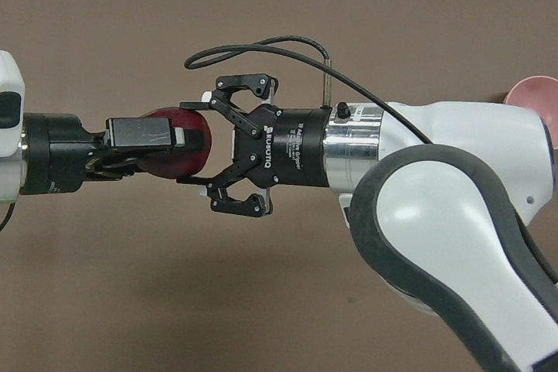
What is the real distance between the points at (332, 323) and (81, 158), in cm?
53.4
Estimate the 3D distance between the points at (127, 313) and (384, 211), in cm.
62.9
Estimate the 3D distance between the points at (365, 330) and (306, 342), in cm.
9.8
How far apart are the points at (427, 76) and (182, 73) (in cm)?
41.6
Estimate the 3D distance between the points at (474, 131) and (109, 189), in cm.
61.7
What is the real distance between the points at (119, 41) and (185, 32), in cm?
11.4
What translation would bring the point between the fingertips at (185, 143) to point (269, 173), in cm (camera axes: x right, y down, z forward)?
9.1, 3.1, -5.4
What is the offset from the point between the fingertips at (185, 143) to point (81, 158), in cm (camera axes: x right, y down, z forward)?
-8.0, 1.5, -9.6
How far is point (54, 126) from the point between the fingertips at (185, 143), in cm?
14.6
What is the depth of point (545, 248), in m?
0.860
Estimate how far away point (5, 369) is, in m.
0.817
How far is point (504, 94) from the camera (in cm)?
87.0
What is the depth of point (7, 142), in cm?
43.6
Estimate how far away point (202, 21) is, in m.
0.915
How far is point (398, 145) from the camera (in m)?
0.442
